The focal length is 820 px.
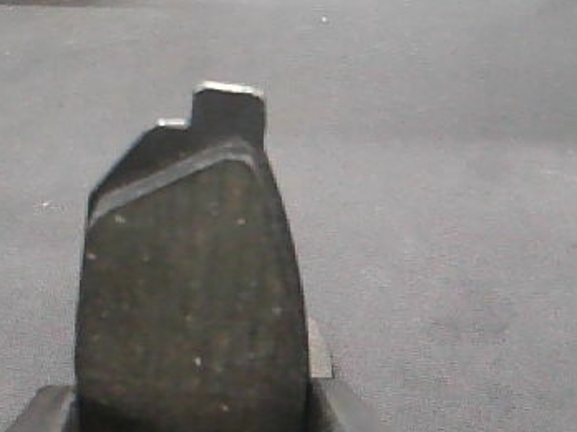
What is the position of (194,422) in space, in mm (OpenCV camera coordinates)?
(-13, 30, 115)

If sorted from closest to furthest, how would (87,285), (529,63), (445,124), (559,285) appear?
(87,285), (559,285), (445,124), (529,63)

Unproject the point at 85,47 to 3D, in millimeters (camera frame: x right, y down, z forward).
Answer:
(-218, -182, 867)

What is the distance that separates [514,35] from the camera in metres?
0.846

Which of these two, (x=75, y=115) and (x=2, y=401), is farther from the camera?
(x=75, y=115)

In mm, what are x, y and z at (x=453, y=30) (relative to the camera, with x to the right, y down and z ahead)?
(164, -187, 861)

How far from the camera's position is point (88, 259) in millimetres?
112

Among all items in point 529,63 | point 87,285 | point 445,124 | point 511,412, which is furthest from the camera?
point 529,63

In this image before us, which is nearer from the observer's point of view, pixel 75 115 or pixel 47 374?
pixel 47 374

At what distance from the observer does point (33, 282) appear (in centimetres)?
53.0

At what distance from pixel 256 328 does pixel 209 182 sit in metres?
0.022

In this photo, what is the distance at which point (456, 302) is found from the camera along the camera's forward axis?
509mm

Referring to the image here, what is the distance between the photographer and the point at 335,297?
51.3cm

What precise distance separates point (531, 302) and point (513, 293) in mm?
11

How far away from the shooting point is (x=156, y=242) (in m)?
0.113

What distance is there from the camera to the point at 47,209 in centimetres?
60.3

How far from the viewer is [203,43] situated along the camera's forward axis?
2.830ft

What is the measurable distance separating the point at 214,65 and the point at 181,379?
28.41 inches

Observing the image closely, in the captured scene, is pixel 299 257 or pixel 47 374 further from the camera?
pixel 299 257

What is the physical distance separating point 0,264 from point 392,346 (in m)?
0.270

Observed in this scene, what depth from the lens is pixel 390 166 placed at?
64.3 centimetres

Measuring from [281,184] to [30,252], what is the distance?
0.194 m
